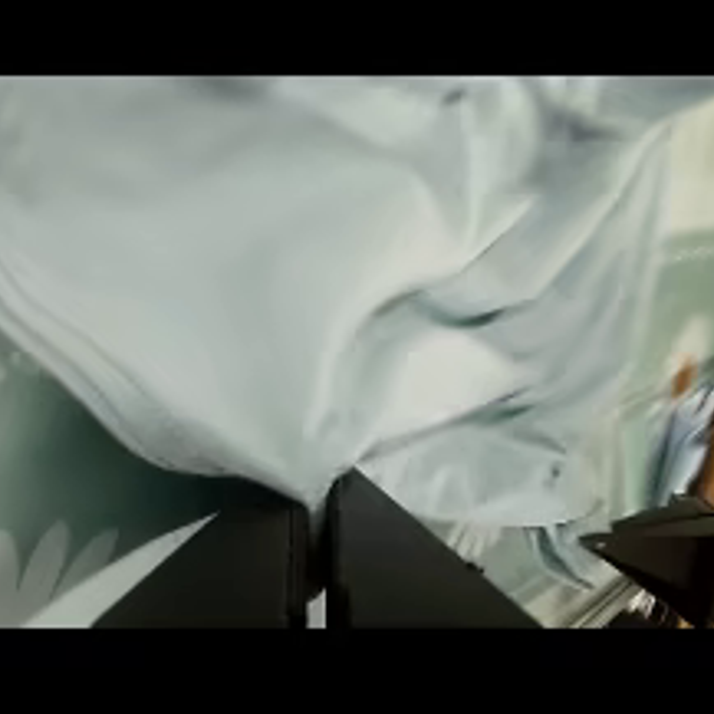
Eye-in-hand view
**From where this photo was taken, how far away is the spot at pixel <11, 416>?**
25.1 centimetres or so.

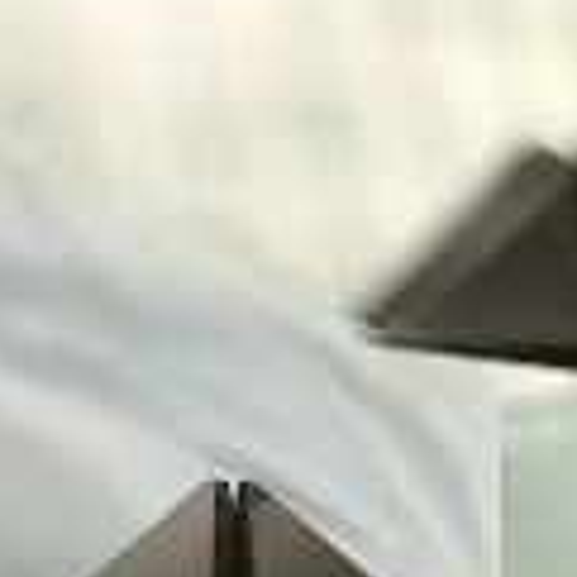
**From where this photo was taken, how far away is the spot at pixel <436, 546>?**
54.9 centimetres or so.

